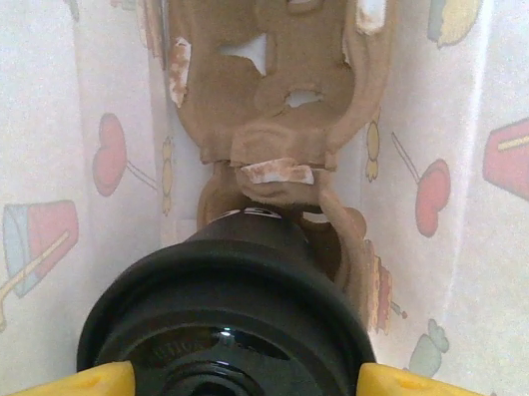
Input: If the camera fired its flash, would the cup carrier at <272, 80> catch more of that light than the takeout coffee at <223, 299>?
Output: no
Input: Would the cup carrier at <272, 80> need a longer hook than the takeout coffee at <223, 299> to pull it in to the camera?
Output: yes
